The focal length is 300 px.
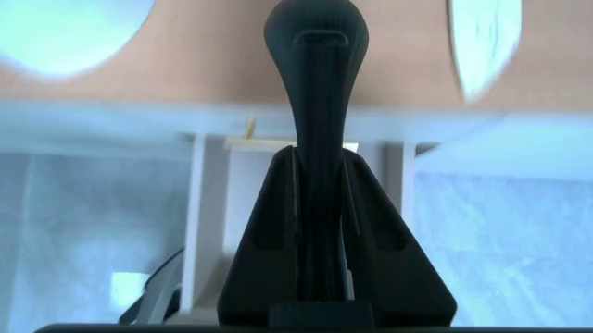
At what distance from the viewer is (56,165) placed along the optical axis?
1108 mm

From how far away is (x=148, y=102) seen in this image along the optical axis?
24.4 cm

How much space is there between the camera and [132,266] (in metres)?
1.065

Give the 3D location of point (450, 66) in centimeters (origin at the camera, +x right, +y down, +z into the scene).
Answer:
(11.8, -7.6, 22.9)

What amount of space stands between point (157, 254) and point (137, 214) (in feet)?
0.534

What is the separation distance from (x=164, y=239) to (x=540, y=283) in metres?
1.214

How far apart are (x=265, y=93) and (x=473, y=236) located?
0.937 m

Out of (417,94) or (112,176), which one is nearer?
(417,94)

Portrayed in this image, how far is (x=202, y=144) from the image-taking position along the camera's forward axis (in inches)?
19.29

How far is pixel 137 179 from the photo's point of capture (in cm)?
108.1

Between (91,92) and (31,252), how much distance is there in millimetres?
1232

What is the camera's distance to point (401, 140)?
0.460 metres

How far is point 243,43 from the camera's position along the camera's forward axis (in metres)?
0.245

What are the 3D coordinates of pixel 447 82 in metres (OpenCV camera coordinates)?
(0.116, -0.063, 0.227)

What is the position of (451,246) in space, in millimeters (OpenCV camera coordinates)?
(485, 253, 933)

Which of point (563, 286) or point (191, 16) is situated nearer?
point (191, 16)

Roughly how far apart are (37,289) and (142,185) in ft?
1.798

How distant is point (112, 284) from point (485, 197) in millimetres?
1287

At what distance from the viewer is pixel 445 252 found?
935 millimetres

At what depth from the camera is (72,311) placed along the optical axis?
1.078m

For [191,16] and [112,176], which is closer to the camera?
[191,16]
